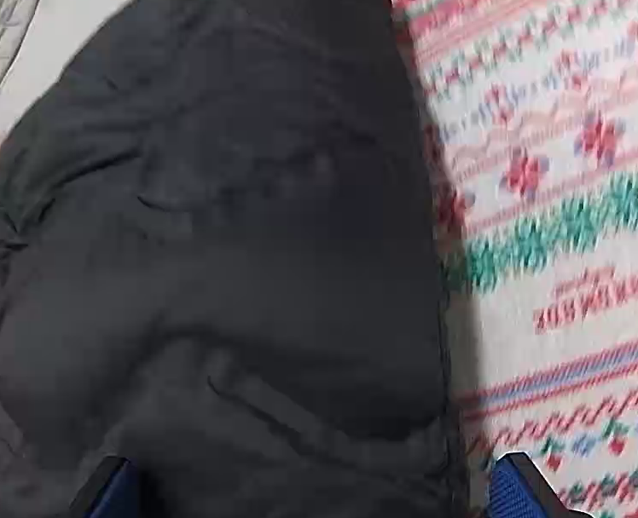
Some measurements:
Estimate the real-world distance between the surface at column 7, row 95 and the surface at column 610, row 4. I need it in millimetres. Digits only. 1171
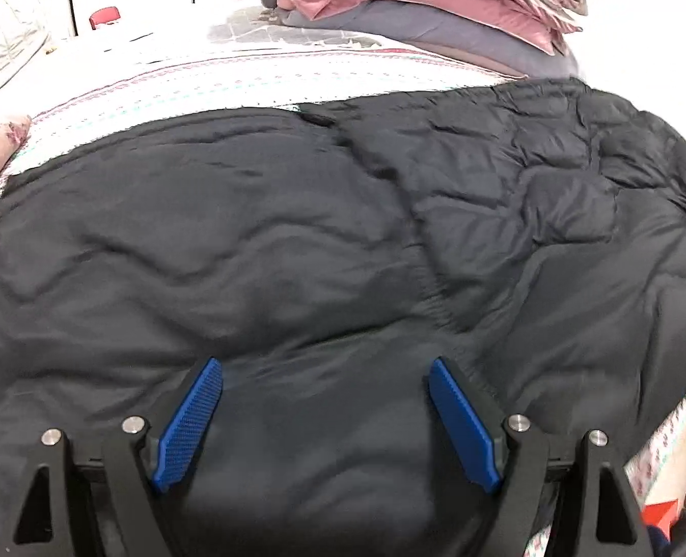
Estimate the real-world distance between the surface at column 194, row 110 and the surface at column 79, row 449. I need it in millimetres. Digits only. 350
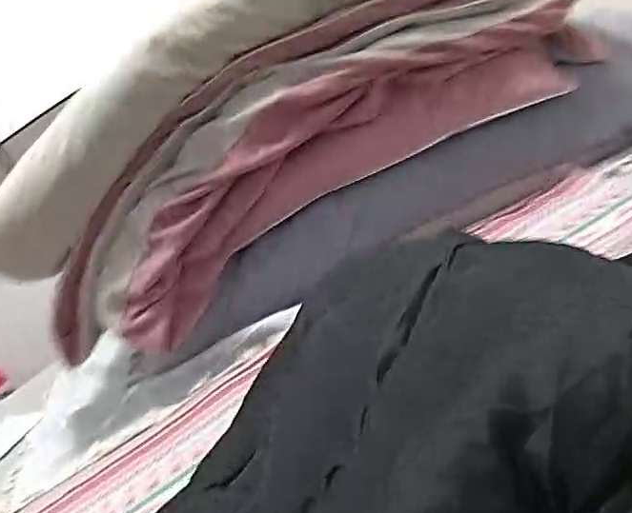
Estimate the real-world distance between the surface at column 151, row 476 and the surface at column 34, row 186. I need it in millimetres. Digits only. 377
